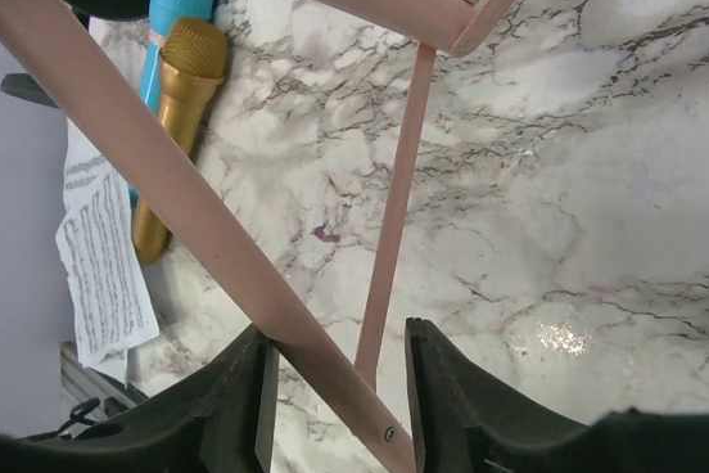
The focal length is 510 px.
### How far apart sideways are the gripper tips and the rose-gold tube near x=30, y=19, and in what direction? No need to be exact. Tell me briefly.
Maybe 2 in to the left.

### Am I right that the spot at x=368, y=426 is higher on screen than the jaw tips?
No.

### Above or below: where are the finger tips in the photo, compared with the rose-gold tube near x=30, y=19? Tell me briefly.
In the photo, the finger tips are below the rose-gold tube near x=30, y=19.

